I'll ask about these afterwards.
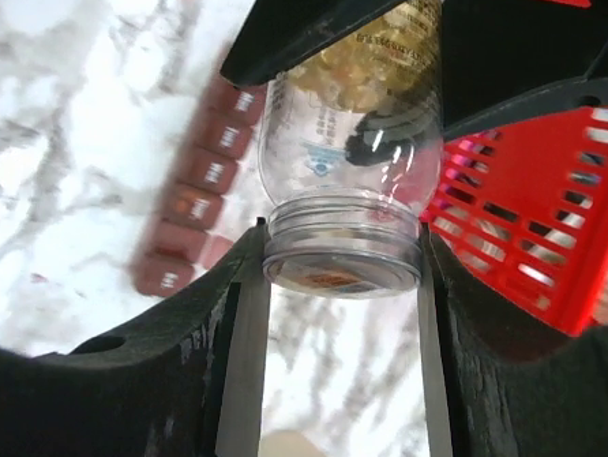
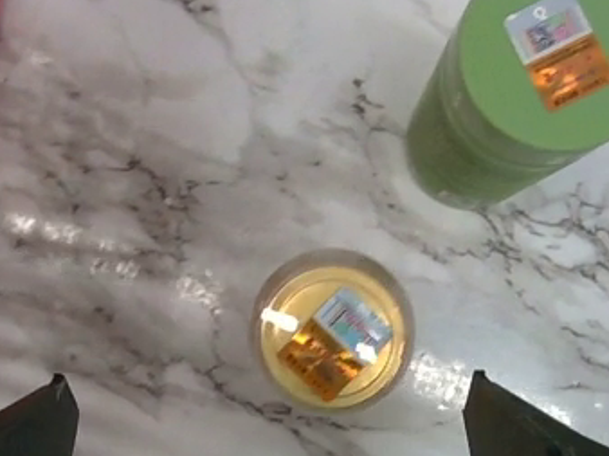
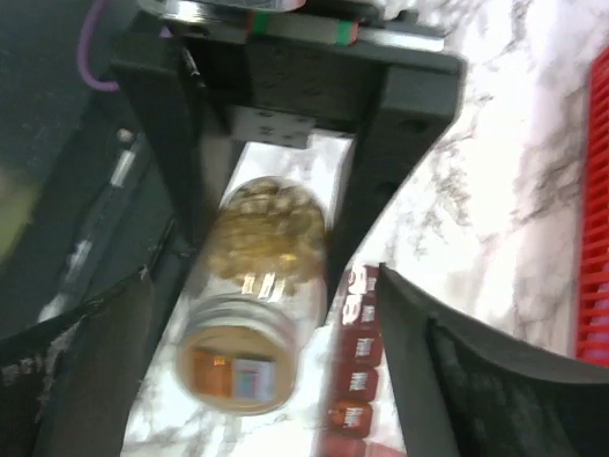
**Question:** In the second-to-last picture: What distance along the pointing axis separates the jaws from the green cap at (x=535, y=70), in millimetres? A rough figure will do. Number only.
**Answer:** 68

